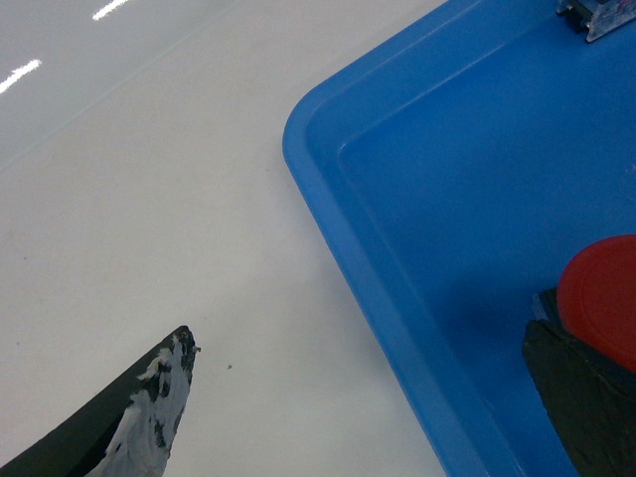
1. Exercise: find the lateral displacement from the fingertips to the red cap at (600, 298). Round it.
right 6 cm
